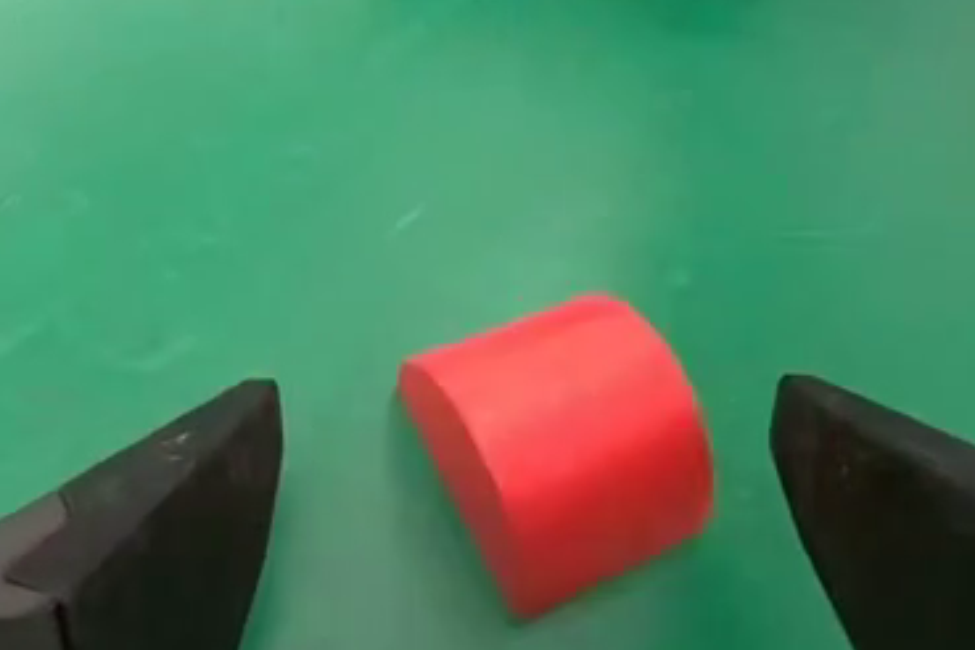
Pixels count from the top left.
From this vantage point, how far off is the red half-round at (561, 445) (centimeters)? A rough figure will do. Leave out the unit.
10
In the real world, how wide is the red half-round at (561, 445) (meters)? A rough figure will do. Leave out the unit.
0.03
